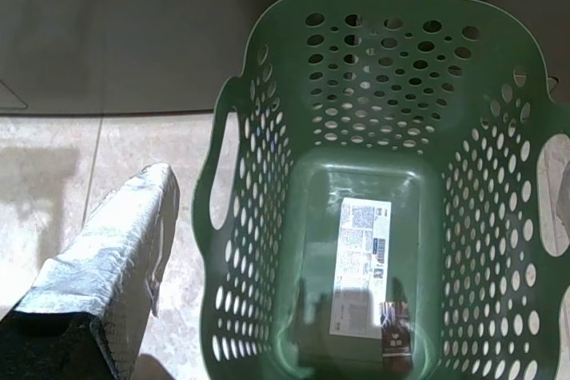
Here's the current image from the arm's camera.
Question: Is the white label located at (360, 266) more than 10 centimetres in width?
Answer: No.

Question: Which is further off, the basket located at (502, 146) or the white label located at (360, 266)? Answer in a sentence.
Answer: Of the basket located at (502, 146) and the white label located at (360, 266), the one sitting further away is the white label.

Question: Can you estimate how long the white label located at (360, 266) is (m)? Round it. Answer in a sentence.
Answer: Judging from the image, the white label located at (360, 266) is about 0.19 metres long.

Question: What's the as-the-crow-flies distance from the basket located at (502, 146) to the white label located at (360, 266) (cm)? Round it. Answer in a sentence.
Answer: The straight-line distance between the basket located at (502, 146) and the white label located at (360, 266) is 28 centimetres.

